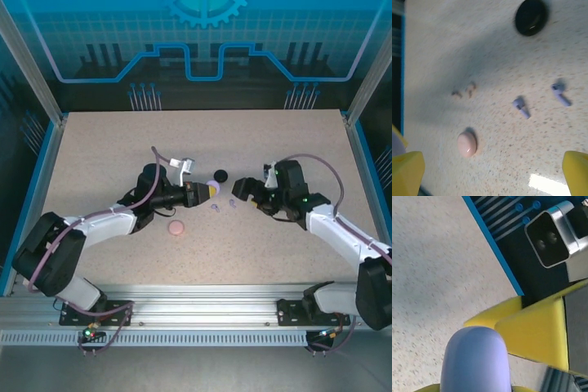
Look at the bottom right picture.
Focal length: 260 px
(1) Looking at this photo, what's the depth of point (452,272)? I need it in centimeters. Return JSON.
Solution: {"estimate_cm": 44.3}
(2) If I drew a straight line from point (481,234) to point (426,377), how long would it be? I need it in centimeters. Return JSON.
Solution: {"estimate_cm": 40.5}
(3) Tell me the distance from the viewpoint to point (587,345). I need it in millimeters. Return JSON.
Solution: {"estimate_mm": 129}
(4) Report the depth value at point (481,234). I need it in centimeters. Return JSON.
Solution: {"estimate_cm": 62.0}
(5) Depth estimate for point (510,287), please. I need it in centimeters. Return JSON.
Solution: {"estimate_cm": 62.2}
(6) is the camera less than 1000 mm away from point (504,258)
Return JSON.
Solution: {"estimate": true}
